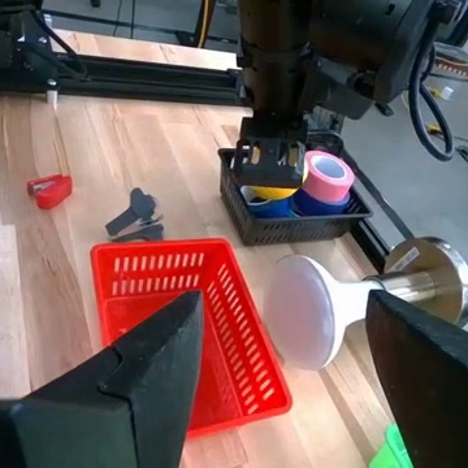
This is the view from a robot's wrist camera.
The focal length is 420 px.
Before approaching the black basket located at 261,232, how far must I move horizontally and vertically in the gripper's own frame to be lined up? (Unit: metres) 0.001m left, then 0.094m down
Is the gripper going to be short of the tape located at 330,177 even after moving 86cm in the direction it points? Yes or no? no
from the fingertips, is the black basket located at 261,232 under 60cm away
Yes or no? yes
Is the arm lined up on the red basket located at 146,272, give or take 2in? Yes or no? no
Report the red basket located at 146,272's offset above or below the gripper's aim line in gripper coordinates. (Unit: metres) 0.098m down
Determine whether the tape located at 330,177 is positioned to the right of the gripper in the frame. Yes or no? yes
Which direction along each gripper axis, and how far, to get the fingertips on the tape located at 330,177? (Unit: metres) 0.073m right, then 0.047m down, then 0.350m forward
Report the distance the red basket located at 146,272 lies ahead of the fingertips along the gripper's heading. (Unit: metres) roughly 0.222m
